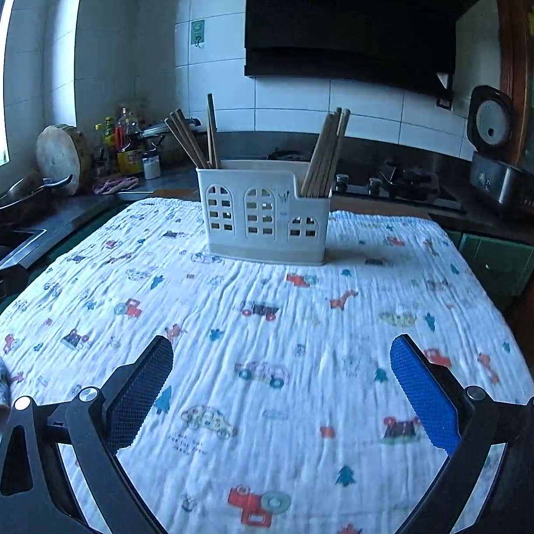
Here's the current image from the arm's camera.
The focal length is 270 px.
[request] Set the gripper width for the white plastic utensil caddy: how wide is it, in cm?
[reply] 18.5
[request] How far does the camera sit from the white plastic utensil caddy, in cm?
[reply] 37.2
[request] Estimate the distance from the camera to the round wooden board. Report lengths in cm.
[reply] 66.8
